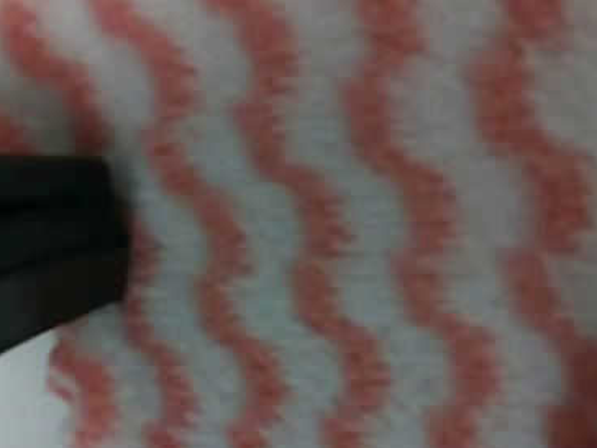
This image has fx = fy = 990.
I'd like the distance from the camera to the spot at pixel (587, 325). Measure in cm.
13.6 cm or so.

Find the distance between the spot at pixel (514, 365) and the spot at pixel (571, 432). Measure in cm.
1.2 cm or so.

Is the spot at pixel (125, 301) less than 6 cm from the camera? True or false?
false

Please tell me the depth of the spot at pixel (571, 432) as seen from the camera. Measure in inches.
Approximately 5.4 in.

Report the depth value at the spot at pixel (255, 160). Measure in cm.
Depth: 14.4 cm.

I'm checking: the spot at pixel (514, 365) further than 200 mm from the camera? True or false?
false

